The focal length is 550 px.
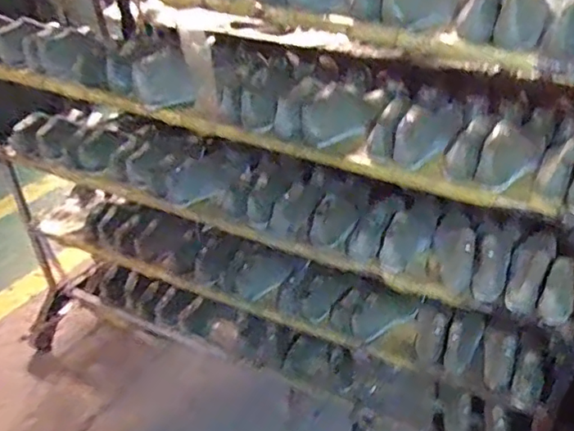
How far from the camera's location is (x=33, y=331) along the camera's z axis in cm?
178.4

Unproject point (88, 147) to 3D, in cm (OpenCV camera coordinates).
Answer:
(-47.7, -15.9, 150.3)

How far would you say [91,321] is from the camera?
1770 millimetres

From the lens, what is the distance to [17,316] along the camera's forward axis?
1876mm

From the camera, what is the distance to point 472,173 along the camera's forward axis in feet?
3.012

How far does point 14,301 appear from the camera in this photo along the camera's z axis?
6.338 feet

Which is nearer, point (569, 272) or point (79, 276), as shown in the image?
point (569, 272)

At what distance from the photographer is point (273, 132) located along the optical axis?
108.0 centimetres

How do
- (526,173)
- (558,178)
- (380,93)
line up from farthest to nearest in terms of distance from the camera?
(380,93) > (526,173) > (558,178)

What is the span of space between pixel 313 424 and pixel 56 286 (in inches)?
35.74

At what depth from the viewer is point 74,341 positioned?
175.9 cm

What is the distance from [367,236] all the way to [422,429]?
0.555m

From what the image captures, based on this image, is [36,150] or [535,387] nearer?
[535,387]

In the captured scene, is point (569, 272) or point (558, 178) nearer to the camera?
point (558, 178)

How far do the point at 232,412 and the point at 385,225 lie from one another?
0.721m

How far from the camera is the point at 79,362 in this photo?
5.629 ft

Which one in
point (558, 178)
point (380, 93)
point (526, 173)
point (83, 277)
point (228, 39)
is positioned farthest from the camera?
point (83, 277)

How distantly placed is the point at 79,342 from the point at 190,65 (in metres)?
1.009

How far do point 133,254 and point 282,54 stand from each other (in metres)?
0.638

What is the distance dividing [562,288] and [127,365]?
1.245 m

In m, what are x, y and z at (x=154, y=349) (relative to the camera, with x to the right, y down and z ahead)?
(-0.381, 0.407, 1.689)

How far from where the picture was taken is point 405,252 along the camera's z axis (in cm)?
105.9

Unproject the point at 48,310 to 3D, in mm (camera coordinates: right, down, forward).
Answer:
(-707, 301, 1799)
